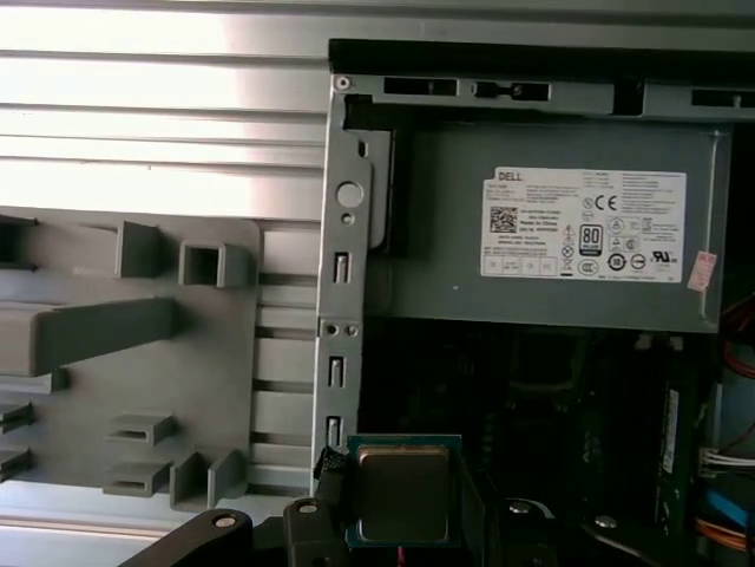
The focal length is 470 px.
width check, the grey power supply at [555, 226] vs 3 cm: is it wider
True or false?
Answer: true
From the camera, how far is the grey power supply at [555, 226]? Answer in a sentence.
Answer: Relative to the camera, the grey power supply at [555, 226] sits at a depth of 18.1 cm.
